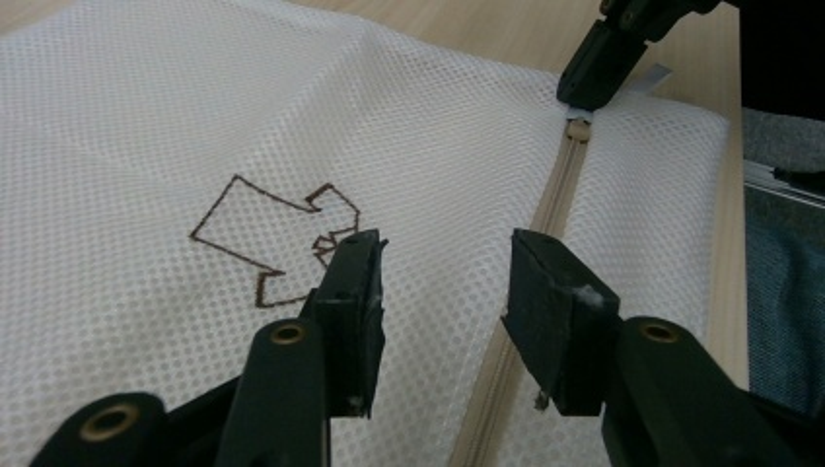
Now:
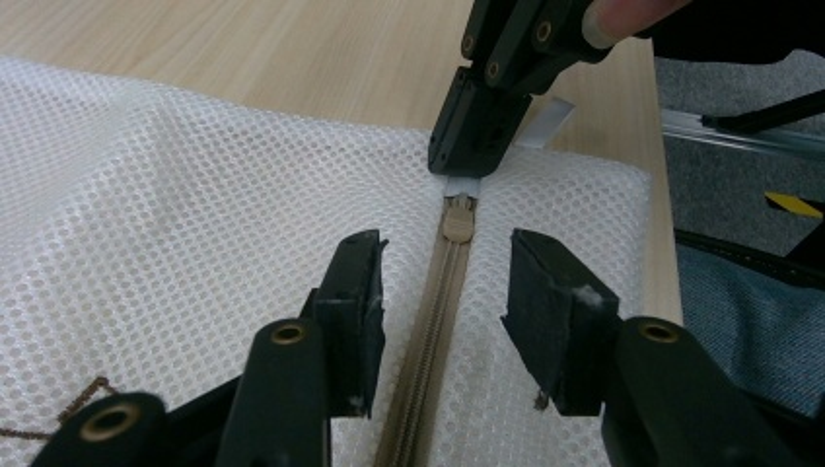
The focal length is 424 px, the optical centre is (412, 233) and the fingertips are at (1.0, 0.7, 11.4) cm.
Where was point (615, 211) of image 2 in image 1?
[699, 140]
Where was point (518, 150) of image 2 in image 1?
[625, 94]
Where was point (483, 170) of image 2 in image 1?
[599, 100]
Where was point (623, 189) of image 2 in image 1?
[706, 126]
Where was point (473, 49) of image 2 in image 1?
[611, 6]
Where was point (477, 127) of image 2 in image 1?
[603, 64]
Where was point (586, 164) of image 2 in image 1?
[679, 106]
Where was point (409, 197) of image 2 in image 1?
[540, 115]
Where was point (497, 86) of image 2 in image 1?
[629, 29]
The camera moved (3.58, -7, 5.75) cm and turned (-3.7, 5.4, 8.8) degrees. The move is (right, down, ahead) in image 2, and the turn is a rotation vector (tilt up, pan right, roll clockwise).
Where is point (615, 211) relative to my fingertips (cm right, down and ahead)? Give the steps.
Same point in image 1: (699, 140)
Lens distortion: small
Without the rotation = (699, 140) rotated by (3.7, -5.4, -8.8) degrees = (630, 78)
Disparity in y = 78 - 211 = -133 px
Pixels from centre = 78 - 233 = -155 px
Depth = (focal length × move down - pixels from centre × move ahead) / disparity = (424 × (-7) - (-155) × 5.75) / (-133) = (-2968 - (-891.25)) / (-133) = -2076.75 / (-133) = 15.6 cm
Right of the camera = (x - centre x) × depth / focal length = (615 - 412) × 15.6 / 424 = 7.5 cm
Down from the camera = (y - centre y) × depth / focal length = (211 - 233) × 15.6 / 424 = -0.8 cm
Offset = (right, down, depth) - fingertips = (7.5, -0.8, 15.6) - (1.0, 0.7, 11.4) = (6.5, -1.5, 4.2) cm
If I closed now, would that point be between the fingertips? no
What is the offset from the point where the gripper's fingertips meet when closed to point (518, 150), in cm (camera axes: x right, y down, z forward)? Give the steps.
Same point in image 1: (625, 94)
Lens distortion: small
Without the rotation = (625, 94) rotated by (3.7, -5.4, -8.8) degrees = (557, 41)
Disparity in y = 41 - 150 = -109 px
Pixels from centre = 41 - 233 = -192 px
Depth = (focal length × move down - pixels from centre × move ahead) / disparity = (424 × (-7) - (-192) × 5.75) / (-109) = (-2968 - (-1104)) / (-109) = -1864 / (-109) = 17.1 cm
Right of the camera = (x - centre x) × depth / focal length = (518 - 412) × 17.1 / 424 = 4.3 cm
Down from the camera = (y - centre y) × depth / focal length = (150 - 233) × 17.1 / 424 = -3.3 cm
Offset = (right, down, depth) - fingertips = (4.3, -3.3, 17.1) - (1.0, 0.7, 11.4) = (3.3, -4.0, 5.7) cm
If I closed now, would that point be between the fingertips? no
